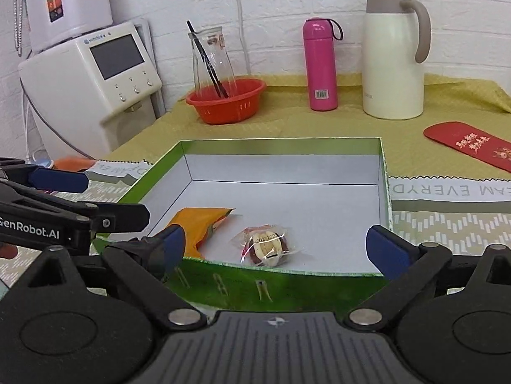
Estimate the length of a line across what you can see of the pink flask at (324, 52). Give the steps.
Physical size: about 19.8 cm
Opposite edges: (321, 18), (330, 110)
Size in the image = sqrt((330 - 321)^2 + (110 - 18)^2) = 92 px
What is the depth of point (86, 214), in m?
0.145
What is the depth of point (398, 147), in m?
0.476
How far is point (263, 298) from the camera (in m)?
0.224
